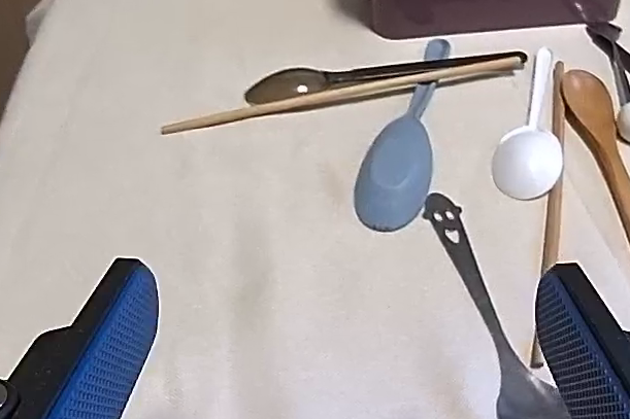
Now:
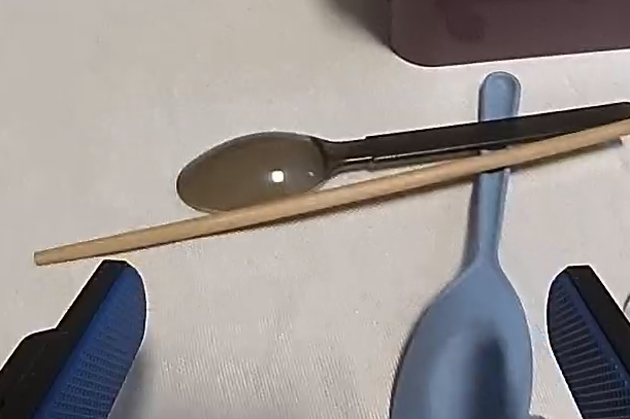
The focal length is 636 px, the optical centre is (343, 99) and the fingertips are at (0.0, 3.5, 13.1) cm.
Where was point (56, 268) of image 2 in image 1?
[174, 135]
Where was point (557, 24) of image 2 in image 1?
[487, 14]
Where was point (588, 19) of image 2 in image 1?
[510, 10]
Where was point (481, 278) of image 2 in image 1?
[410, 127]
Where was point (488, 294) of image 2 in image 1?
[413, 134]
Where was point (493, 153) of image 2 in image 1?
[426, 75]
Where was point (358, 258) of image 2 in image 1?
[342, 122]
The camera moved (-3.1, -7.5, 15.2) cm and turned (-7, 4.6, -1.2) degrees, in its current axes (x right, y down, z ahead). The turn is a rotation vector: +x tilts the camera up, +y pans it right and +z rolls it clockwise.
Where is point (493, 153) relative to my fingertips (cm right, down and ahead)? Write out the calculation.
Same point in image 1: (426, 75)
Lens distortion: small
Without the rotation = (426, 75) rotated by (7, -4.6, 1.2) degrees = (376, -2)
Shift in y = -2 - 153 = -155 px
Pixels from centre = -2 - 99 = -101 px
Depth = (focal length * move down - pixels from centre * move ahead) / shift = (636 * (-7.5) - (-101) * 15.2) / (-155) = (-4770 - (-1535.2)) / (-155) = -3234.8 / (-155) = 20.9 cm
Right of the camera = (x - centre x) * depth / focal length = (493 - 343) * 20.9 / 636 = 4.9 cm
Down from the camera = (y - centre y) * depth / focal length = (153 - 99) * 20.9 / 636 = 1.8 cm
From the fingertips = (right, down, depth) - fingertips = (4.9, 1.8, 20.9) - (0.0, 3.5, 13.1) = (4.9, -1.7, 7.8) cm
Between the fingers? no
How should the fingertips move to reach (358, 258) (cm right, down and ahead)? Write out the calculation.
Same point in image 1: (342, 122)
Lens distortion: small
Without the rotation = (342, 122) rotated by (7, -4.6, 1.2) degrees = (291, 43)
Shift in y = 43 - 258 = -215 px
Pixels from centre = 43 - 99 = -56 px
Depth = (focal length * move down - pixels from centre * move ahead) / shift = (636 * (-7.5) - (-56) * 15.2) / (-215) = (-4770 - (-851.2)) / (-215) = -3918.8 / (-215) = 18.2 cm
Right of the camera ≈ 0.4 cm
Down from the camera ≈ 4.7 cm
From the fingertips = (right, down, depth) - fingertips = (0.4, 4.7, 18.2) - (0.0, 3.5, 13.1) = (0.4, 1.2, 5.1) cm
Between the fingers? no
